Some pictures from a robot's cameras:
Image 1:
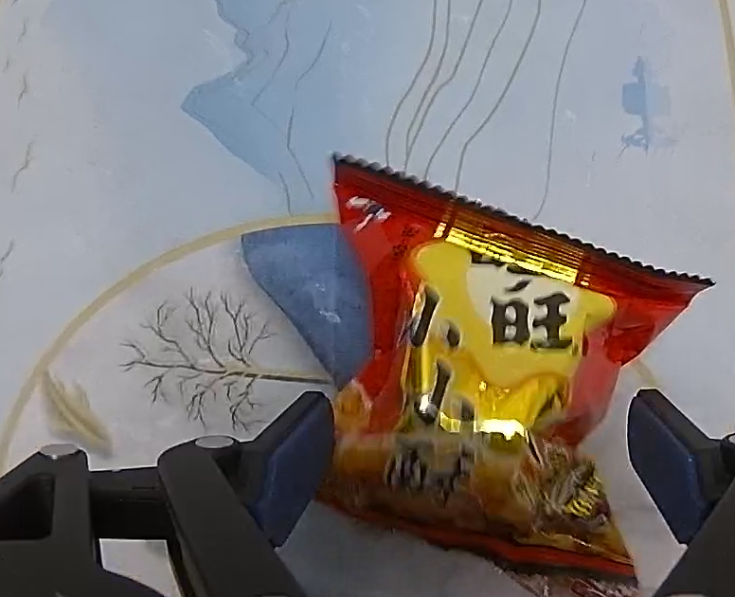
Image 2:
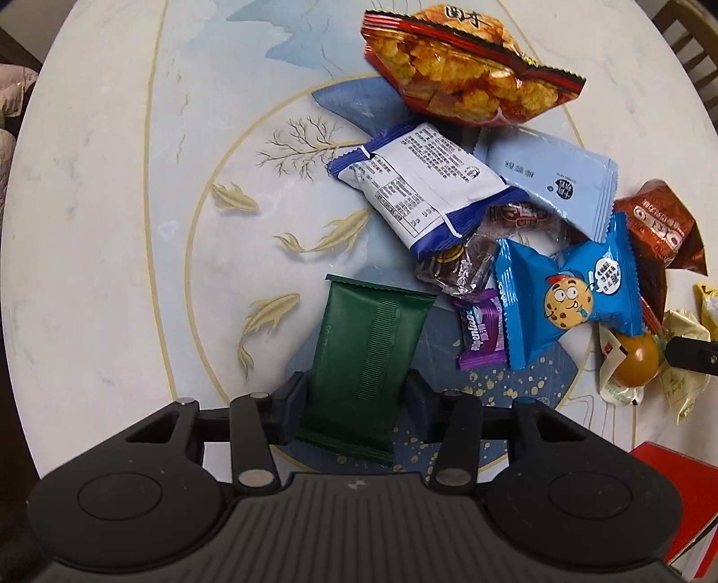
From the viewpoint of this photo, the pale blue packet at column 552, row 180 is 14.7cm away.
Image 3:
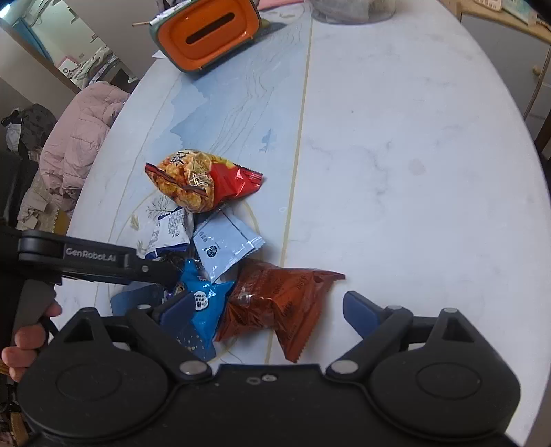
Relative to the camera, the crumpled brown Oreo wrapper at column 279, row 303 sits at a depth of 17.7cm.
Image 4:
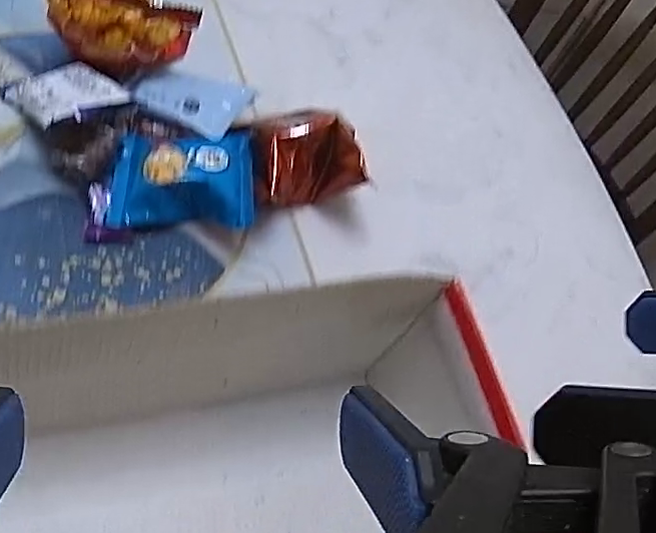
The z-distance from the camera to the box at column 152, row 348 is 31.3cm.
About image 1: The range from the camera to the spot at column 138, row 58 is 23.6cm.
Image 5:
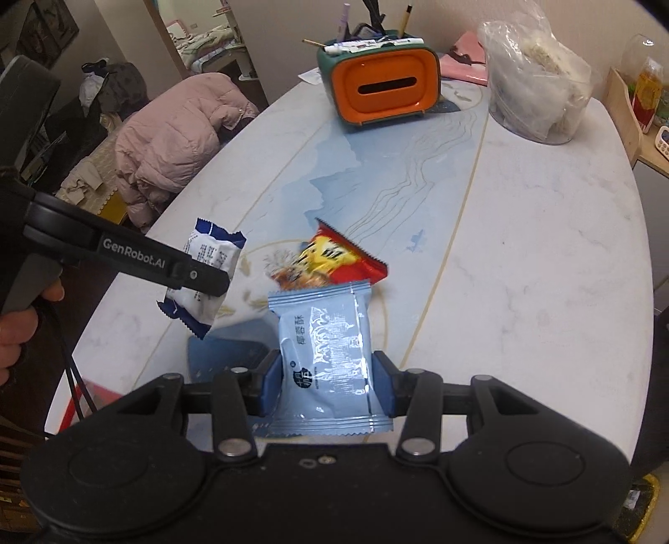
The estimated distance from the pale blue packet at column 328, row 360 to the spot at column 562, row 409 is 27.1cm.
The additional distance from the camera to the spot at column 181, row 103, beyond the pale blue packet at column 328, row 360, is 70.6cm.
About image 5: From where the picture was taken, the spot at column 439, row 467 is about 5.2cm away.
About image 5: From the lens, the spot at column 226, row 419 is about 6.7cm away.
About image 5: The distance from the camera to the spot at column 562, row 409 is 23.2cm.
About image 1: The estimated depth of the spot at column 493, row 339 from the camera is 16.1cm.
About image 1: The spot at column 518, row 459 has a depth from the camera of 15.6cm.
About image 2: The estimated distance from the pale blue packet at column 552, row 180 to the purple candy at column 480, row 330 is 8.9cm.
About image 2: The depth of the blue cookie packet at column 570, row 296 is 13.9cm.
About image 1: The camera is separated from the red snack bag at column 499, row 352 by 16.0cm.
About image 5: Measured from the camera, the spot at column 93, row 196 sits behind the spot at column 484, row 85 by 81.0cm.
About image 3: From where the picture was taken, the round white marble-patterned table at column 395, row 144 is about 24.2cm away.
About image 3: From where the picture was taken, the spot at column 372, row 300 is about 20.5cm away.
